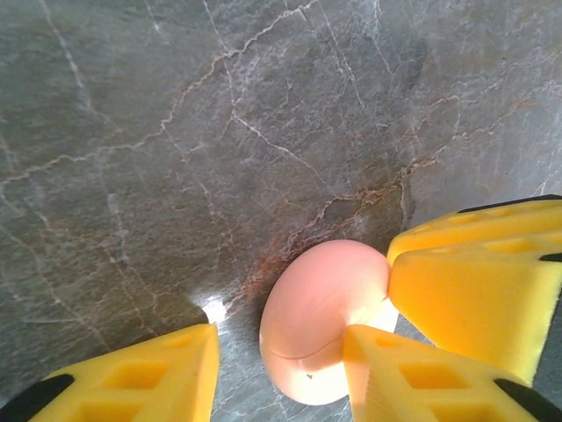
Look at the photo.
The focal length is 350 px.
- Estimate depth: point 375,183. Tell me briefly.
- Seen from the camera, point 375,183 lies at a depth of 0.116m.
- Report the depth value at point 223,128. Tell me briefly.
- Looking through the camera, point 223,128 is about 0.080m away.
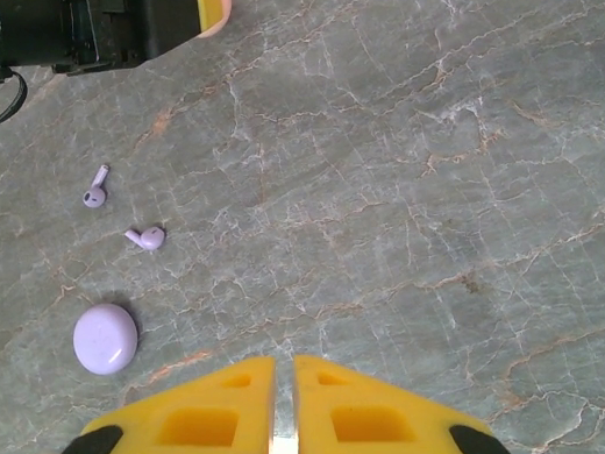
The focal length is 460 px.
- Estimate depth: point 491,5. Tell me briefly.
- Seen from the camera, point 491,5 lies at a depth of 0.261m.
- Report the depth value at point 8,37. Tell me briefly.
- Looking through the camera, point 8,37 is about 0.198m away.
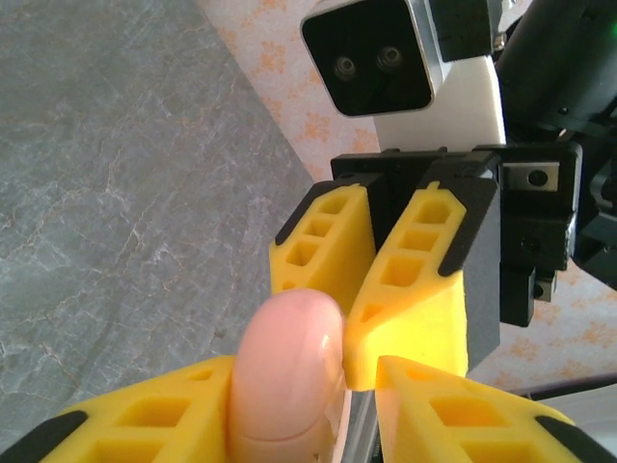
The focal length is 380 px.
- Estimate depth: point 126,380. Tell me briefly.
- Seen from the camera, point 126,380 lies at a depth of 0.298m.
- Report the depth value at point 52,408. Tell me briefly.
- Looking through the camera, point 52,408 is about 0.254m away.
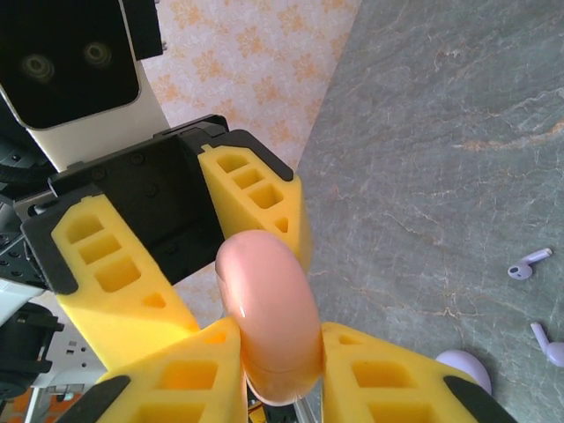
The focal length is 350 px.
- Estimate depth: point 187,50. Tell me briefly.
- Seen from the camera, point 187,50 lies at a depth of 0.640m.
- Report the depth value at point 367,294. Tell me briefly.
- Looking through the camera, point 367,294 is about 0.424m away.
